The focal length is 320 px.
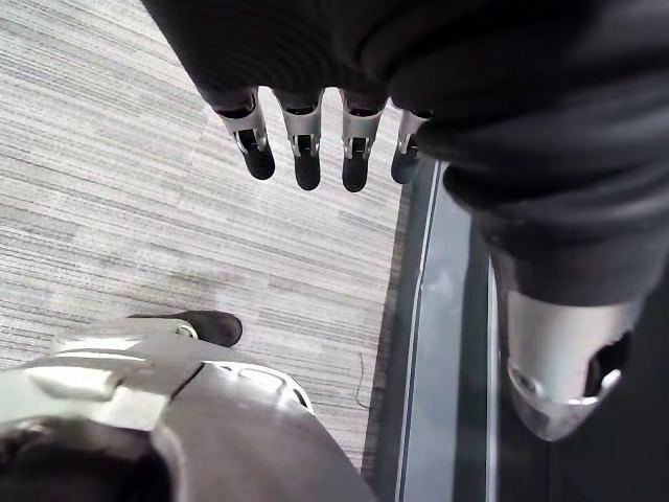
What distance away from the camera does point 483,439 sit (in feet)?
1.798

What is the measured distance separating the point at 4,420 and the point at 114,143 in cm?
58.2

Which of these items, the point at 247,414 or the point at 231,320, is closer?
the point at 247,414

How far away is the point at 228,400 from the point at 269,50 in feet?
0.439

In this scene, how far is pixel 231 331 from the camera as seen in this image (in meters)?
0.533

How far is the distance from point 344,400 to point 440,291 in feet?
0.908

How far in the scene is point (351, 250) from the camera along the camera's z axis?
67.9 centimetres

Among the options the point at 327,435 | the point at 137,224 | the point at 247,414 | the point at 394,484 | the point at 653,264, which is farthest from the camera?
the point at 137,224

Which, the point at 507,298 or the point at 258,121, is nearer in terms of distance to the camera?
the point at 507,298

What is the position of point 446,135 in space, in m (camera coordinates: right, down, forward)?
(0.021, -0.026, 0.065)

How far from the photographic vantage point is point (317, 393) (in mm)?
592

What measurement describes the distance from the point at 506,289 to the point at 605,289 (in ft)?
0.066

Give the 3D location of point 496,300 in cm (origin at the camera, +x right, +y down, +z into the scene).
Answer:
(29.7, 7.7, 61.9)

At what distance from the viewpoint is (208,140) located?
61.0cm

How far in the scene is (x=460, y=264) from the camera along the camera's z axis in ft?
2.009

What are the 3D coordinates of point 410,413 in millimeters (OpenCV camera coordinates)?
(108, 246, 513)

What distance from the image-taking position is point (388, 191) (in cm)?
74.9

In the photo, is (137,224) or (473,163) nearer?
(473,163)

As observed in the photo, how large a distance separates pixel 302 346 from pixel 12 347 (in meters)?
0.426

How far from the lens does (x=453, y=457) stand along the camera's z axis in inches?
20.58

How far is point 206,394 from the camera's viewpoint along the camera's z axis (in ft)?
0.458

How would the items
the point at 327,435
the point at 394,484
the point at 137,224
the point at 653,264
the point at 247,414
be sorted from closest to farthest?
the point at 653,264, the point at 247,414, the point at 327,435, the point at 394,484, the point at 137,224

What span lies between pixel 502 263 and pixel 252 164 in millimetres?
129
